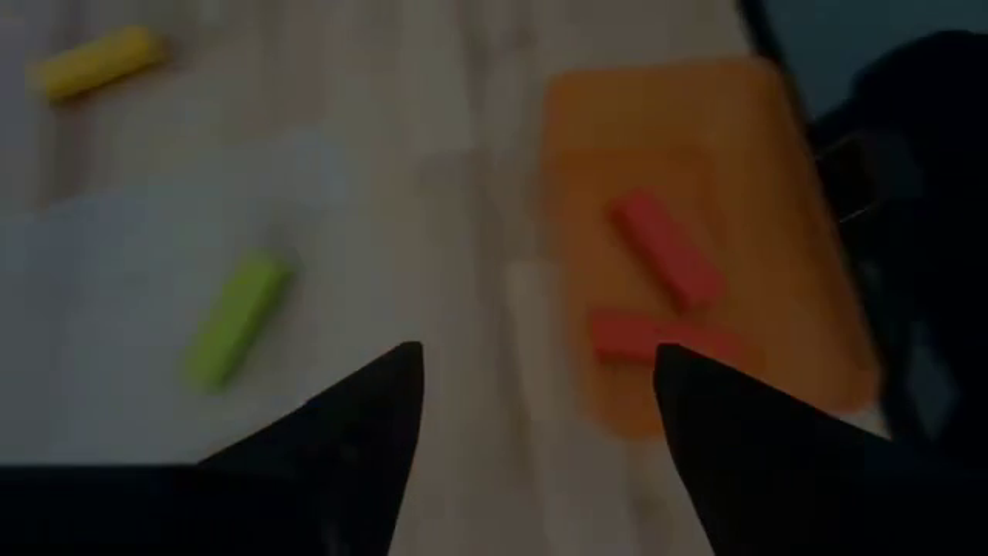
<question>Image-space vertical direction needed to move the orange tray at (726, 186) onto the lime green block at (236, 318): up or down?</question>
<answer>Down.</answer>
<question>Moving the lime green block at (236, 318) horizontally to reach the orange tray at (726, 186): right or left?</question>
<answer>Right.</answer>
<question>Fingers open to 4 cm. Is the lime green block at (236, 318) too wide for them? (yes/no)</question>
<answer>No.</answer>
